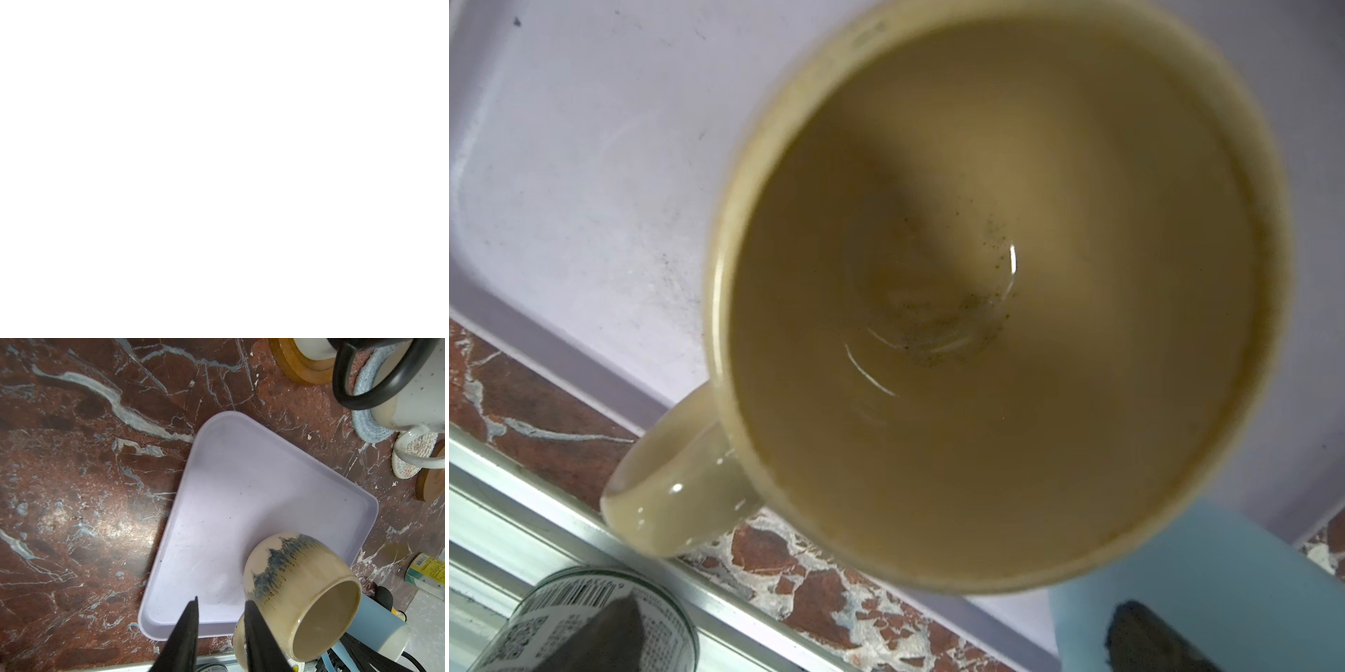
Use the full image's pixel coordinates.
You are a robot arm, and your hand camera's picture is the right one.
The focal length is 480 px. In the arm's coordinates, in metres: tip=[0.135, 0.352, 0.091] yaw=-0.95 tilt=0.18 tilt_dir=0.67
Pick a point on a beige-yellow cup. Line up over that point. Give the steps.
Beige-yellow cup: at (1001, 275)
Spot straight below the gripper: (865, 432)
Gap right in the image: about 0.038 m
Gap up in the image: about 0.056 m
Image right, in the arm's axes = (cos(yaw), sin(yaw)) = (cos(-0.95), sin(-0.95)) = (0.582, -0.813)
Image up, in the arm's axes = (-sin(yaw), cos(yaw)) = (0.813, 0.582)
Move = gap right * image right + gap up * image up = 0.038 * (0.582, -0.813) + 0.056 * (0.813, 0.582) = (0.068, 0.002) m
New position = tip + move = (0.135, 0.352) + (0.068, 0.002) = (0.203, 0.354) m
Length of the move = sqrt(0.068^2 + 0.002^2) = 0.068 m
Lined up before moving (within 0.02 m)? 0.068 >= 0.02, so no
